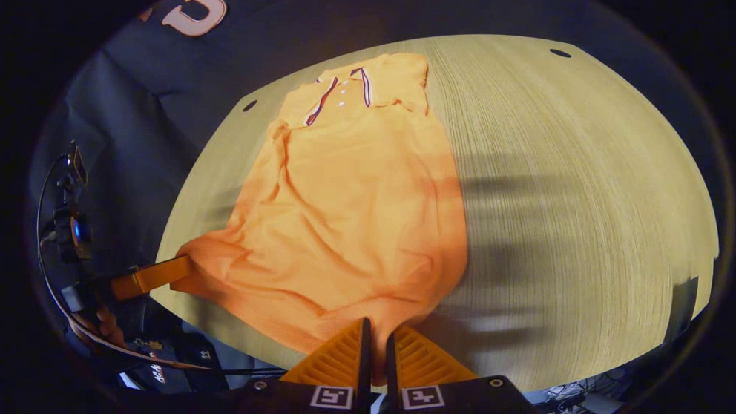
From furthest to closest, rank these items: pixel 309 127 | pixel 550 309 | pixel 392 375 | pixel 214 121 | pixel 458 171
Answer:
pixel 214 121 > pixel 309 127 > pixel 458 171 > pixel 550 309 > pixel 392 375

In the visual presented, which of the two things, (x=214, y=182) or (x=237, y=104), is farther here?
(x=237, y=104)

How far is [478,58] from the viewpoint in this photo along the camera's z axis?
30.3 cm

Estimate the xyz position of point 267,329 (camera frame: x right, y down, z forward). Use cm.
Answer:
(-8.4, 11.3, 16.0)

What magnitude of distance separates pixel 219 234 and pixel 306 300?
0.146 meters

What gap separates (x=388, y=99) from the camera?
0.265 meters

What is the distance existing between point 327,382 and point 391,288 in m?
0.085

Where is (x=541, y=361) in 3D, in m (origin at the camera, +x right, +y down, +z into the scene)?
(0.109, 0.106, 0.087)

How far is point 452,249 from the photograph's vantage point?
0.492 ft

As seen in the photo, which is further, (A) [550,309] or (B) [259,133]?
(B) [259,133]

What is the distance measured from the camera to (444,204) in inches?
6.68

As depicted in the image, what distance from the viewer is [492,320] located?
0.119 metres

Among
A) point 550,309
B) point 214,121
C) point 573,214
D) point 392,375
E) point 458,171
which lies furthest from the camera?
point 214,121

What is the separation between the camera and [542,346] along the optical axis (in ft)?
0.310

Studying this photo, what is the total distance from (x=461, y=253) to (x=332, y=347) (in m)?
0.104

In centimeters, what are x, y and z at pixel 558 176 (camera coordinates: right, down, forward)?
(15.8, -3.3, 15.2)

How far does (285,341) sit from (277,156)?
227 millimetres

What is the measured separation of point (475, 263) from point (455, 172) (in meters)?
0.085

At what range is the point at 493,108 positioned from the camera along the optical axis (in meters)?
0.217

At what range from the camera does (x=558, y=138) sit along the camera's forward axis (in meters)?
0.169

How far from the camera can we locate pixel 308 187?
0.230 m

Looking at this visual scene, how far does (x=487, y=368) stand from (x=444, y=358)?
0.050 meters

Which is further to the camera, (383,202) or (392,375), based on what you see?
(383,202)
